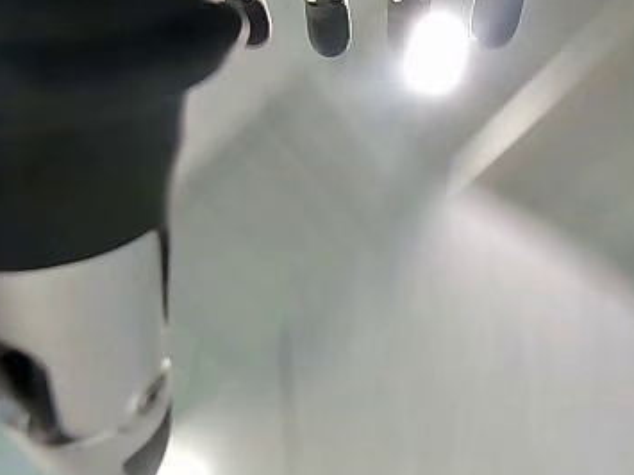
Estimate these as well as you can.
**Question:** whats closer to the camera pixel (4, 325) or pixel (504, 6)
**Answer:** pixel (4, 325)

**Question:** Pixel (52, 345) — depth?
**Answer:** 69 mm

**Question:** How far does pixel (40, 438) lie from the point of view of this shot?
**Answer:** 80 mm

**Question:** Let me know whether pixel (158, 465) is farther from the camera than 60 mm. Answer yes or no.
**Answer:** yes

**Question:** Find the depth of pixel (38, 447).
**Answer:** 82 mm

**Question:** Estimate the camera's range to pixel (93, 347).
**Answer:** 71 mm

